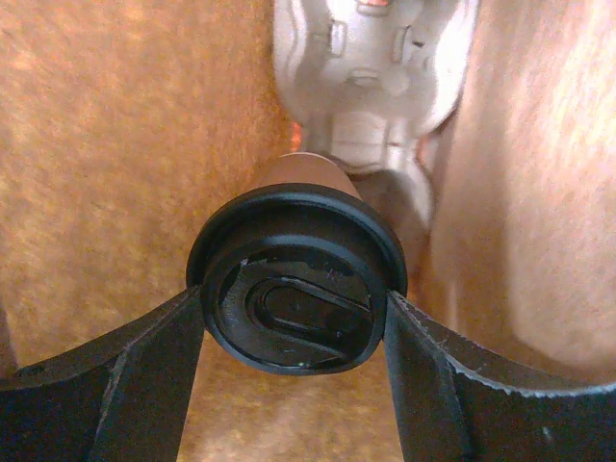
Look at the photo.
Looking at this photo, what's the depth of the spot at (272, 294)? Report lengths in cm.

14.2 cm

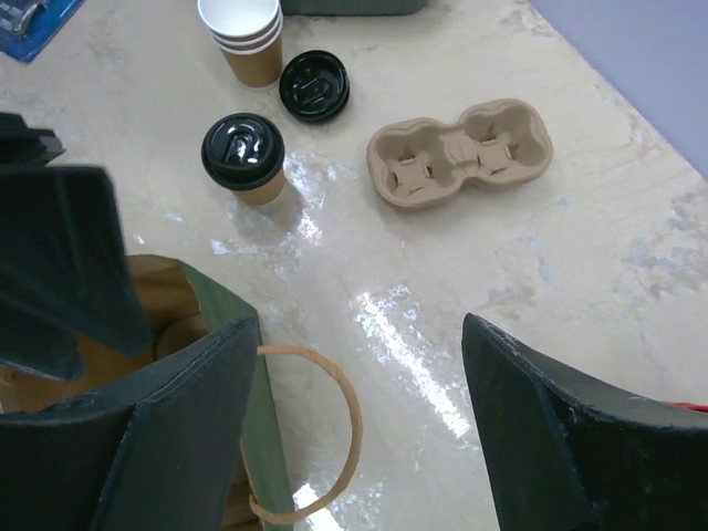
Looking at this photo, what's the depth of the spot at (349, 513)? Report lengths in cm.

47.4 cm

